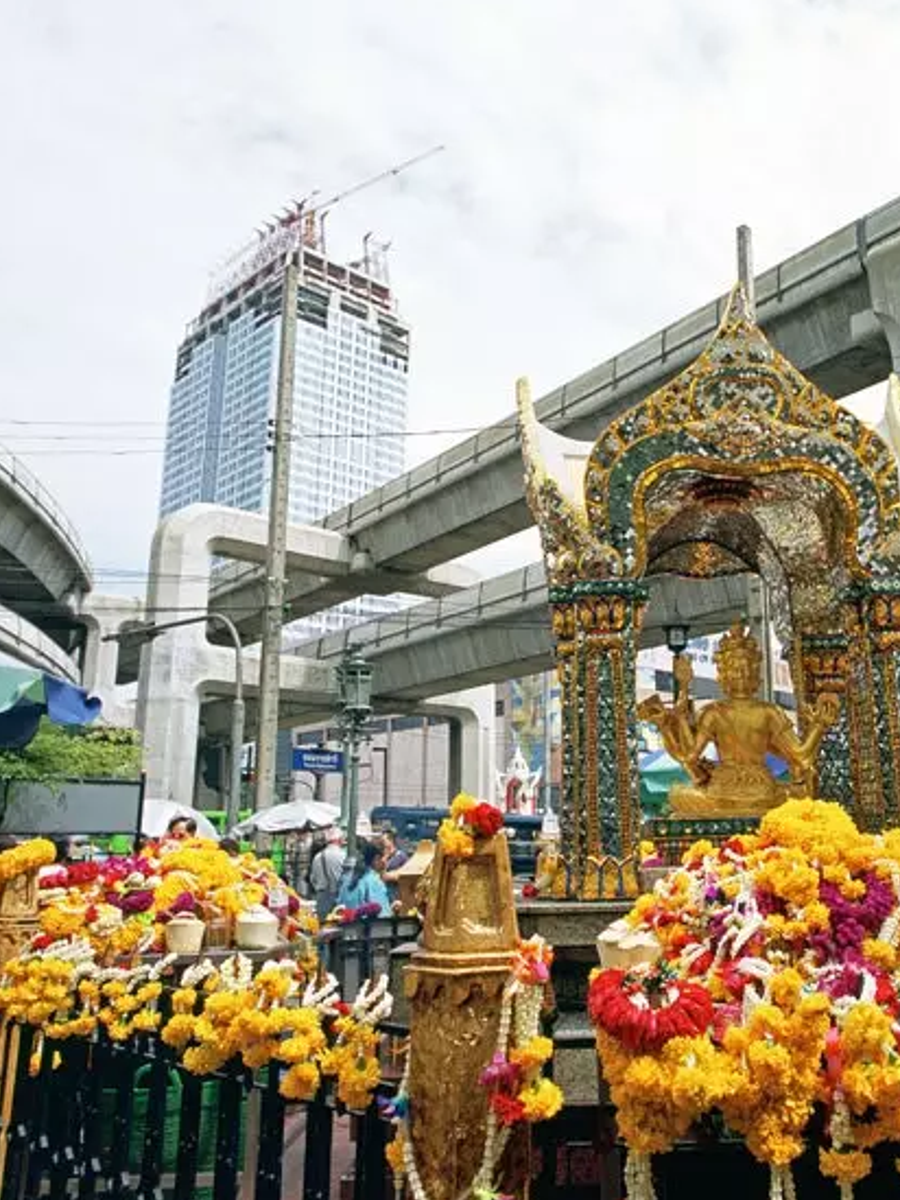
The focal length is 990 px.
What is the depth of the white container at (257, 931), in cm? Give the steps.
Opposite edges: (257, 906), (257, 951)
True size: about 25.1 cm
Apparent size = 951 - 906 = 45 px
Distance from the camera = focal length * true size / apparent size = 990 * 25.1 / 45 = 552.2 cm
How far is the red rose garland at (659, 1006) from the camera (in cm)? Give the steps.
Opposite edges: (588, 1012), (715, 1012)
True size: about 37.8 cm
Apparent size = 715 - 588 = 127 px
Distance from the camera = focal length * true size / apparent size = 990 * 37.8 / 127 = 294.7 cm
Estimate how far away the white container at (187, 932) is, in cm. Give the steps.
Opposite edges: (184, 914), (184, 956)
True size: about 21.5 cm
Apparent size = 956 - 914 = 42 px
Distance from the camera = focal length * true size / apparent size = 990 * 21.5 / 42 = 506.8 cm
